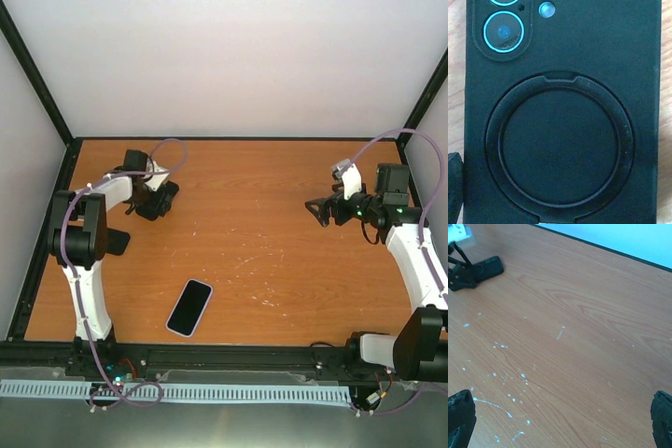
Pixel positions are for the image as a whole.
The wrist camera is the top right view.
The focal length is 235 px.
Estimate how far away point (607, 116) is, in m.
0.09
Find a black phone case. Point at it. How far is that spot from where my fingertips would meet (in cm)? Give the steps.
Where the fingertips would meet: pixel (573, 167), depth ≈ 9.5 cm
Black phone case: pixel (578, 39), depth ≈ 8.6 cm
Ahead = object depth - fingertip depth = 8.6 - 9.5 = -0.9 cm
Right of the fingertips ≈ 0.2 cm
Down from the fingertips ≈ -5.1 cm
Distance = √(ahead² + right² + down²) = √((-0.9)² + 0.2² + (-5.1)²) = 5.2 cm
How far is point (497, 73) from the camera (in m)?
0.09
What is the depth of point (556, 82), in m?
0.09
